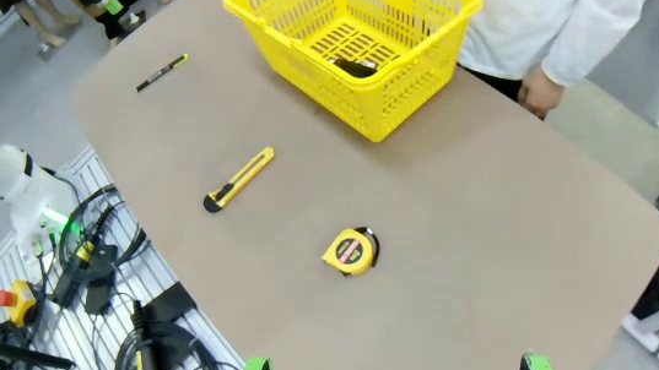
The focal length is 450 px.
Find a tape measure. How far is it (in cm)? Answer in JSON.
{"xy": [352, 251], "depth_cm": 61.1}
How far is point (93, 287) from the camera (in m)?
0.775
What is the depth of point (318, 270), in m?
0.627
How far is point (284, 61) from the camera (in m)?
0.671
